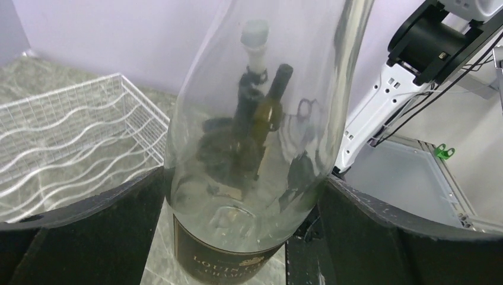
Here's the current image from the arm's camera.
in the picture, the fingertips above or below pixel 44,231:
above
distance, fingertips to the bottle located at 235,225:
4.0 cm
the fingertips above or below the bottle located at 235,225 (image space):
above
